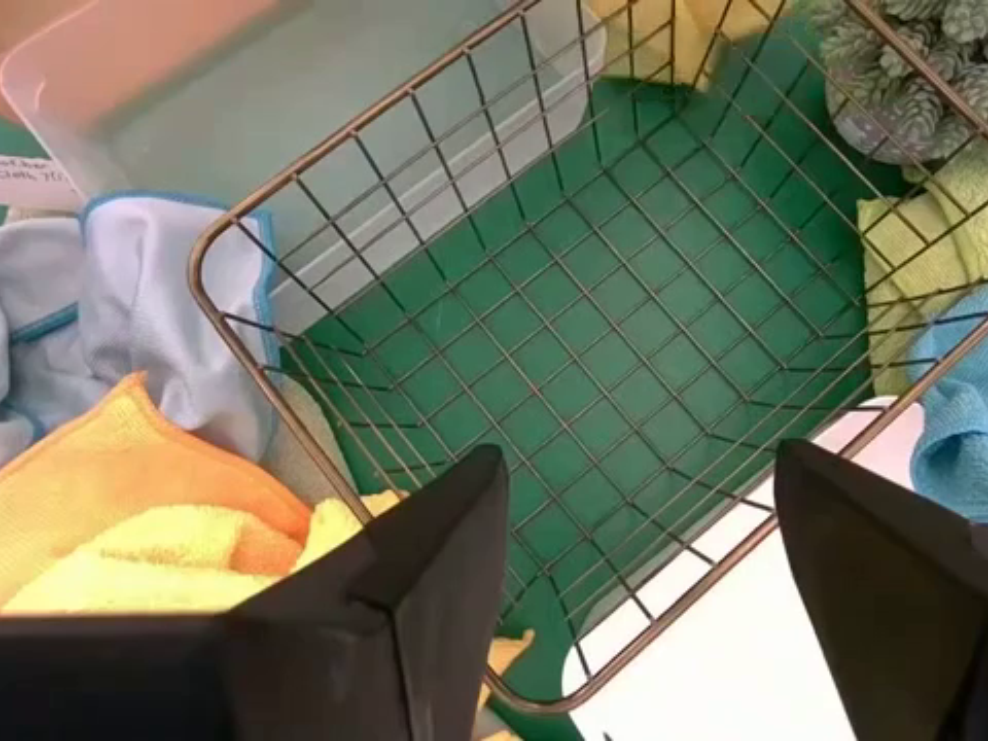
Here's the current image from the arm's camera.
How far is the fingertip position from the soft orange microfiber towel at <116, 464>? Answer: 11.2 inches
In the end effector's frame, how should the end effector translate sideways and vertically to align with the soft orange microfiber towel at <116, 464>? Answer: 8.4 inches left, then 3.4 inches down
